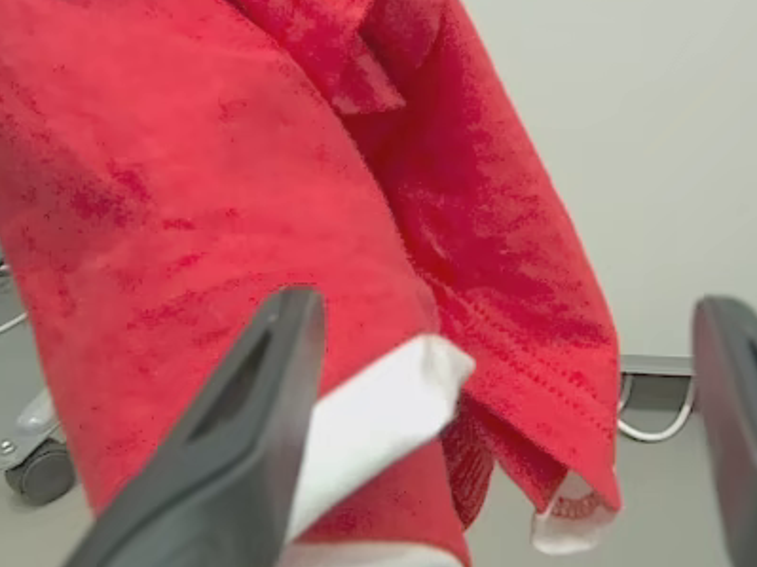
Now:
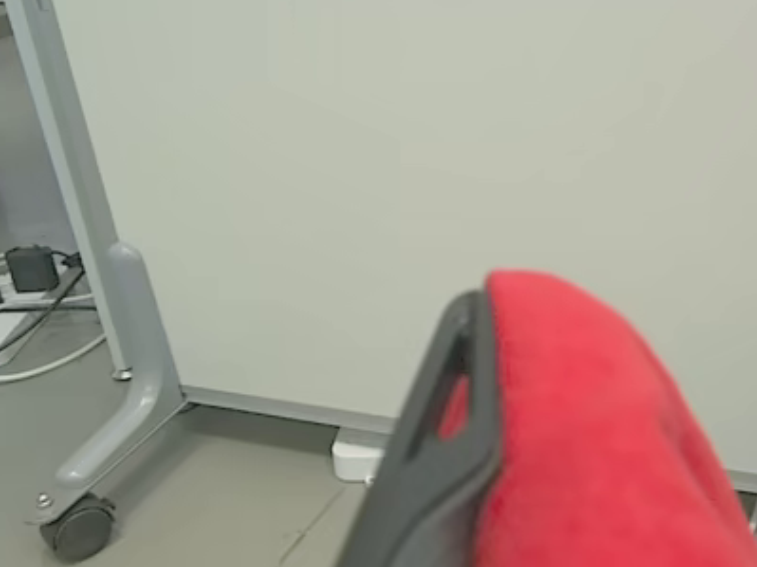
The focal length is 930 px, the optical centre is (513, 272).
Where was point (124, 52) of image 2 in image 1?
hidden
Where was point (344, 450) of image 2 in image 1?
hidden
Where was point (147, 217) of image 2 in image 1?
hidden
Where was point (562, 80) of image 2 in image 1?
out of view
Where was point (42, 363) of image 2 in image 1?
out of view
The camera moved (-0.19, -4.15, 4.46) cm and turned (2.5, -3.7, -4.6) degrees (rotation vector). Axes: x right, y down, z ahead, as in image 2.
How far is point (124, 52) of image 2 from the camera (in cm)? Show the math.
Same point in image 1: hidden, so can't triangulate
Depth: about 80.1 cm
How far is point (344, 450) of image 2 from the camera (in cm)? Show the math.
Same point in image 1: hidden, so can't triangulate
Depth: about 93.6 cm
